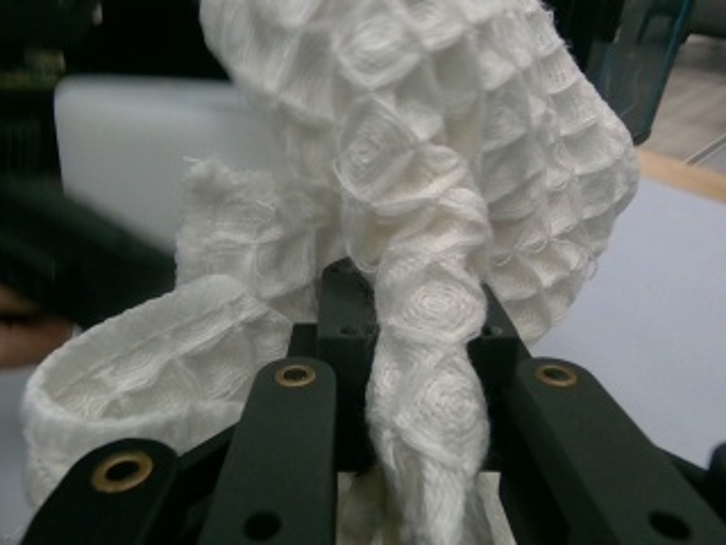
**What's the depth of the cloth near (x=423, y=194) in this frame, in inches?**
About 3.2 inches.

**What depth would a depth sensor at the camera report for the spot at (x=484, y=144), in inches?**
About 3.7 inches.

**Along the viewing direction, how far away is the spot at (x=189, y=387), in inches?**
About 3.9 inches.

